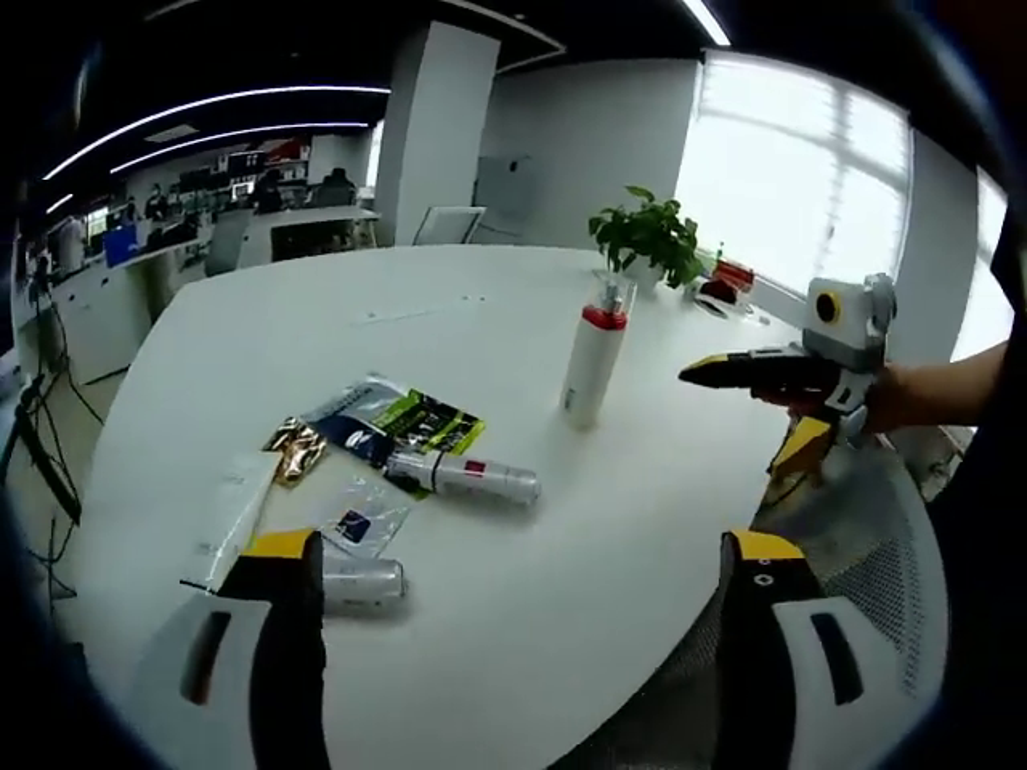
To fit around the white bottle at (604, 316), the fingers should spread 4.5 centimeters.
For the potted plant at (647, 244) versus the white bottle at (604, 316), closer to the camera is the white bottle.
